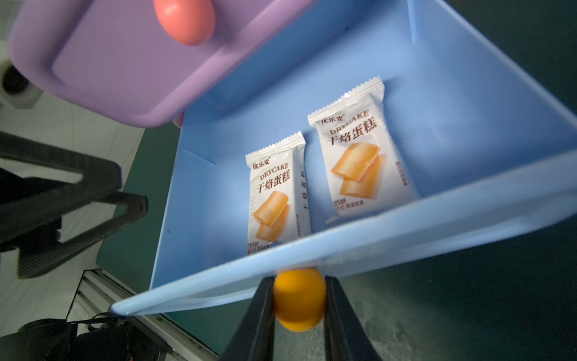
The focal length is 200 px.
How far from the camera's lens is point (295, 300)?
0.081 m

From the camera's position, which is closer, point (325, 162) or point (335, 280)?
point (335, 280)

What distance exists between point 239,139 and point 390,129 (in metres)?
0.145

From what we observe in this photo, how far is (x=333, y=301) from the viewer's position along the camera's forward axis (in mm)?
77

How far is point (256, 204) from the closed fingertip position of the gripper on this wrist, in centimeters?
9.0

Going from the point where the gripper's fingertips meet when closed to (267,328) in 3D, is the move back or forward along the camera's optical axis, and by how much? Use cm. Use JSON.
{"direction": "back", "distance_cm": 2.2}

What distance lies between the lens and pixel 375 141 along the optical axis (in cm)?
13.6

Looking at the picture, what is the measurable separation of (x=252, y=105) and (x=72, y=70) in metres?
0.144

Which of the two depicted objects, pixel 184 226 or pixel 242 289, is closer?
pixel 242 289

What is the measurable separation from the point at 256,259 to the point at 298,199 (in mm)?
81

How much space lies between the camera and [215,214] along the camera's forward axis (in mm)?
195

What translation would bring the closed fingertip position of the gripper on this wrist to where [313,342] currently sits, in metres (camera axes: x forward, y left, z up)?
(0.105, -0.020, -0.100)

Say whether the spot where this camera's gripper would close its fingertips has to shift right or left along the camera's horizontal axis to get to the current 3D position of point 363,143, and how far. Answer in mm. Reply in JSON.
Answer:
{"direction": "right", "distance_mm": 47}

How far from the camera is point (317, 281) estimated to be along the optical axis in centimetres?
8.6

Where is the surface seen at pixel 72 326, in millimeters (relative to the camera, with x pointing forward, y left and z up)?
(288, 308, -197)

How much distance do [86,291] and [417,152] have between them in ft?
2.289

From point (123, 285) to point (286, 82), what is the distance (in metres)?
0.484

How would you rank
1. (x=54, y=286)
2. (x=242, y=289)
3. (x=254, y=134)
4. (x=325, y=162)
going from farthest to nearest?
(x=54, y=286) > (x=254, y=134) > (x=325, y=162) > (x=242, y=289)

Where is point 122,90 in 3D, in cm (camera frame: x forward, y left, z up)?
(11.2, 9.3, 4.6)

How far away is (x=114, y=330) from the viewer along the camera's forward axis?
316 mm

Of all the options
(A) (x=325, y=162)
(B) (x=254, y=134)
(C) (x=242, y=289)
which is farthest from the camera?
(B) (x=254, y=134)

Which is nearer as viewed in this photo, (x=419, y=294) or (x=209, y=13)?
(x=209, y=13)

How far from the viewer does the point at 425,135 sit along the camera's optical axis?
0.455ft

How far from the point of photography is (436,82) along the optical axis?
0.140 metres

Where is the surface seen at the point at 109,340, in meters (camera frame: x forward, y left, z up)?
(0.304, 0.270, -0.227)

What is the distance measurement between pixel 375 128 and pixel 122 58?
0.149m

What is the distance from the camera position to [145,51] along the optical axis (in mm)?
101
